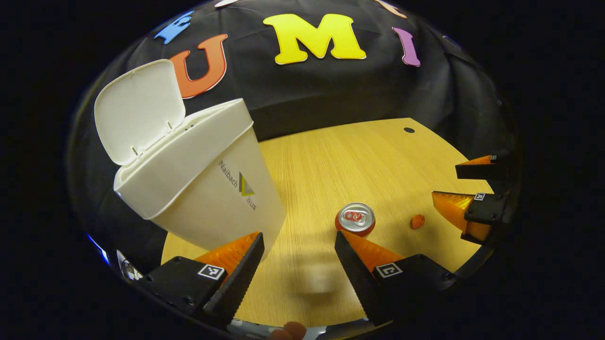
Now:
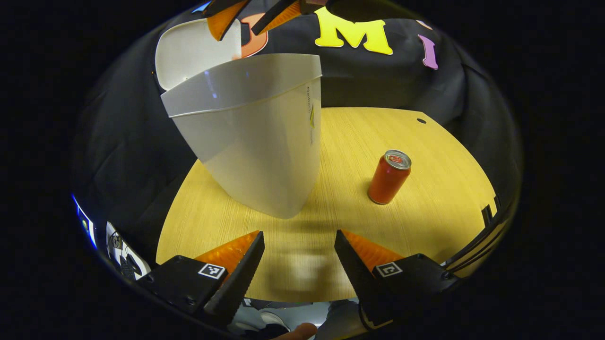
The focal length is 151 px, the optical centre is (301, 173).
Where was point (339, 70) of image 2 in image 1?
[307, 88]
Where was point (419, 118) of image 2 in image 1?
[406, 127]
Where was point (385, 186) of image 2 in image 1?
hidden
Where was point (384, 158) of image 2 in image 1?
[338, 217]
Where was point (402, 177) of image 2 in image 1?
[362, 236]
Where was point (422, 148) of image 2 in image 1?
[410, 168]
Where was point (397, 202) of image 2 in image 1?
hidden
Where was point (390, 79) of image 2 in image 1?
[367, 88]
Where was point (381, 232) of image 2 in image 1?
[346, 283]
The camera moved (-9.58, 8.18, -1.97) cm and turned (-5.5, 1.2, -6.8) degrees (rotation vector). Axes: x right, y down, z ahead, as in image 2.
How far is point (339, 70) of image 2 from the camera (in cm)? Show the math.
In image 1: (307, 88)
Lens distortion: too large to triangulate
Depth by eye: about 45.0 cm
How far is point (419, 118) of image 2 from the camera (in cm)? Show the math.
In image 1: (406, 127)
Lens distortion: too large to triangulate
Depth by eye: about 51.7 cm
